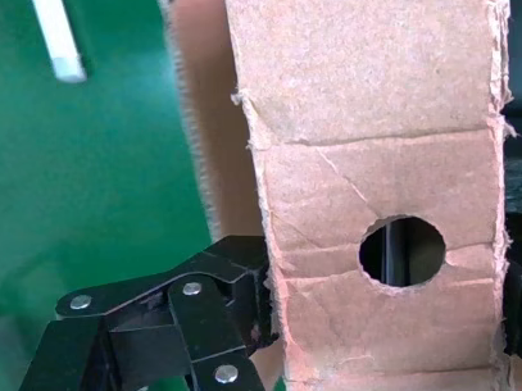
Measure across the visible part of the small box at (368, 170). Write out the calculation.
Physical span ≈ 5.2 cm
Edge pixels: (256, 173), (503, 168)
Span in pixels = √((503 − 256)² + (173 − 168)²) = 247 px
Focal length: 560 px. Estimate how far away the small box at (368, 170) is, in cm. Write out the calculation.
Depth = focal length × physical span ÷ span in pixels = 560 × 5.2 ÷ 247 = 11.8 cm
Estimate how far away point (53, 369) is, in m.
0.10
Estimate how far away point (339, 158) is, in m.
0.12
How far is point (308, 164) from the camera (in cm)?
11.8
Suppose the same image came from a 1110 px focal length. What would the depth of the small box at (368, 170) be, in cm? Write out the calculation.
Depth = focal length × physical span ÷ span in pixels = 1110 × 5.2 ÷ 247 = 23.4 cm
